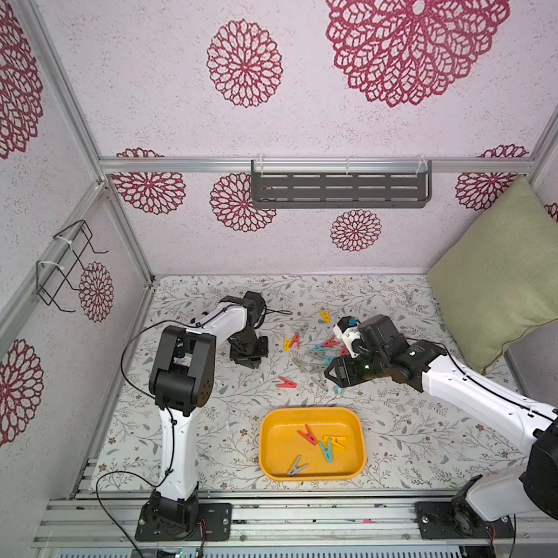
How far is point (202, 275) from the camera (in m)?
1.263
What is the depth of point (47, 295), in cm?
73.2
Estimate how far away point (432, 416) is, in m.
0.913
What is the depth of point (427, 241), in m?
1.177
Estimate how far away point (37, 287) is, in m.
0.700
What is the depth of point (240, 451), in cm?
85.8
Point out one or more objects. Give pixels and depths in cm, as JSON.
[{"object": "grey clothespin in tray", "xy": [296, 469], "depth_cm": 81.7}, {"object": "green square pillow", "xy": [515, 269], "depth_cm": 87.3}, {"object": "aluminium base rail", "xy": [289, 522], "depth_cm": 76.7}, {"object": "red clothespin near tray", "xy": [288, 383], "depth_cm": 96.7}]
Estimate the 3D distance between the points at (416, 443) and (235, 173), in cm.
87.5
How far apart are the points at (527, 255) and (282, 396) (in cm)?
72.1
